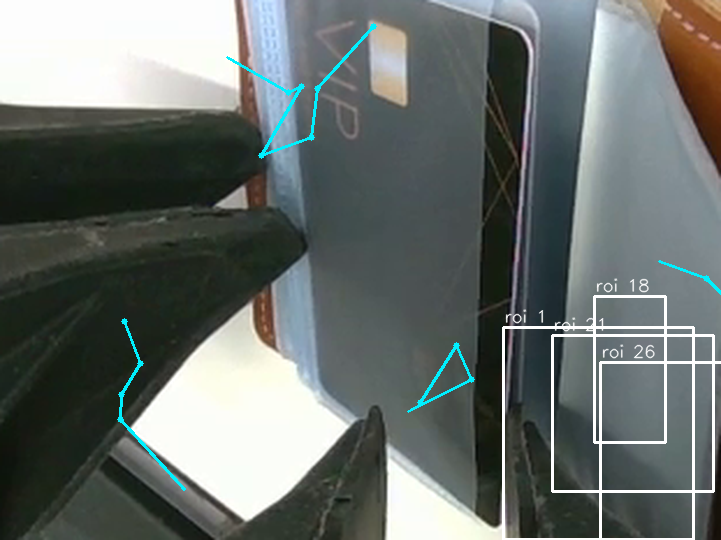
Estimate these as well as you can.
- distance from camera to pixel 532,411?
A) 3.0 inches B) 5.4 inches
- B
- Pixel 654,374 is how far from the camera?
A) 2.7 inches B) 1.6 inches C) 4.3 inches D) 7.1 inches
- C
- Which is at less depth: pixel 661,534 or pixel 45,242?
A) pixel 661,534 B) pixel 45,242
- A
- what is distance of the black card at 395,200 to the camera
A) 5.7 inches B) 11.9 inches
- A
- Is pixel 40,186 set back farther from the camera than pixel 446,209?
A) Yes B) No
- A
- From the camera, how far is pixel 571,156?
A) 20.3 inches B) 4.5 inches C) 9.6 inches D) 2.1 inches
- B
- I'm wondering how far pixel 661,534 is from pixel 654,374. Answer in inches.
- 0.9 inches.
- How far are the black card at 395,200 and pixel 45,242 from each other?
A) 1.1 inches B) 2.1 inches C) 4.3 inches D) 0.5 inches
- B
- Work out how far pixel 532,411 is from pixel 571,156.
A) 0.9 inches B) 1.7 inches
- B
